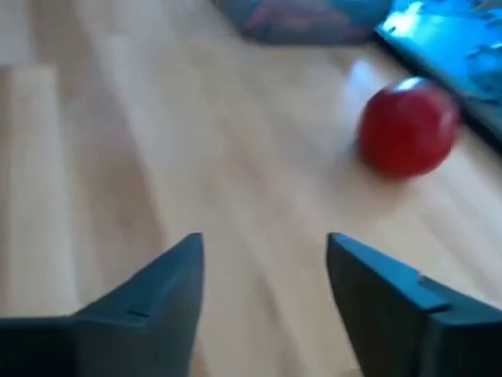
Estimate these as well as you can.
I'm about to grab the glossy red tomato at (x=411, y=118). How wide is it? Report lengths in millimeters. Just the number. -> 65
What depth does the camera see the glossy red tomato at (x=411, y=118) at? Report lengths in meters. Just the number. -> 0.229
